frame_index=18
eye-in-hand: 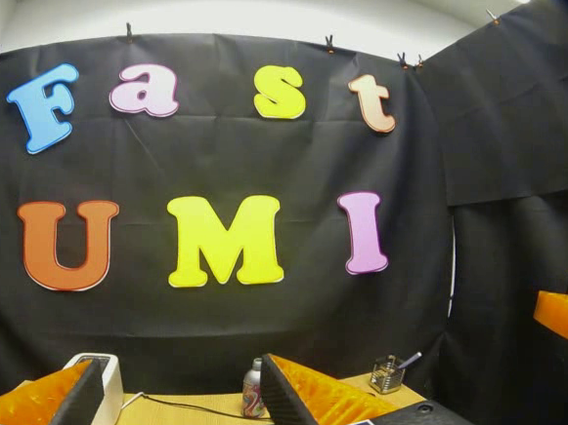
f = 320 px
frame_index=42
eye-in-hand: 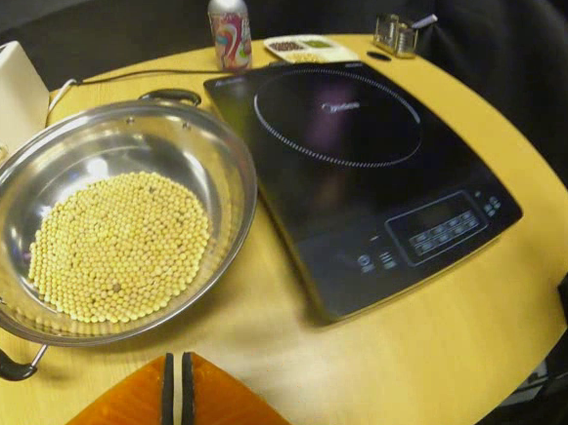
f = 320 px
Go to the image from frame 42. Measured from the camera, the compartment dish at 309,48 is 50 centimetres away.
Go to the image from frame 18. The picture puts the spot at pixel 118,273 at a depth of 74 centimetres.
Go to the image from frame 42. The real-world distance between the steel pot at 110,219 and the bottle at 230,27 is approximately 36 centimetres.
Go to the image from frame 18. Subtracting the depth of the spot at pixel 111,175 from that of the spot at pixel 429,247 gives 20 centimetres.
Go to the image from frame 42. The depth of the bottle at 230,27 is 38 centimetres.
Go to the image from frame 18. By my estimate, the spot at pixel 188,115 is 93 centimetres from the camera.
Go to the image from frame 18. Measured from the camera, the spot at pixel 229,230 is 89 centimetres away.
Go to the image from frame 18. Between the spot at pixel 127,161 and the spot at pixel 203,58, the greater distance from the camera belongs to the spot at pixel 203,58.
